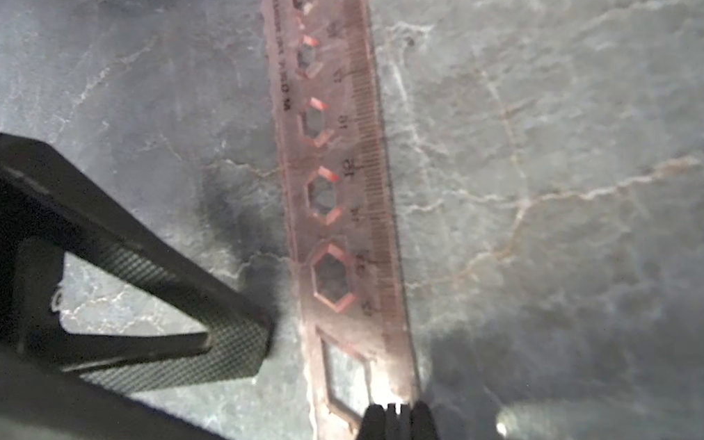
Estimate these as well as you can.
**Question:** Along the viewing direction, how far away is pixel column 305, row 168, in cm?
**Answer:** 12.2 cm

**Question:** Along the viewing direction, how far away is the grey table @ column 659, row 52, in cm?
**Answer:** 7.3 cm

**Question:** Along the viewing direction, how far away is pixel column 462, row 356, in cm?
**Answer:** 10.2 cm

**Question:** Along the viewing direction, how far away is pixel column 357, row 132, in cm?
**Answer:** 11.1 cm

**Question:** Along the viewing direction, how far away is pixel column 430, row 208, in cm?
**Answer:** 10.2 cm

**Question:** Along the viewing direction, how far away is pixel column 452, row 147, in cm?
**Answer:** 9.7 cm

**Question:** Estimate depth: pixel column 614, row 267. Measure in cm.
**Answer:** 8.2 cm

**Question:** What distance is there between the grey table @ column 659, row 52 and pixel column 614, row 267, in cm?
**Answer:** 3.6 cm

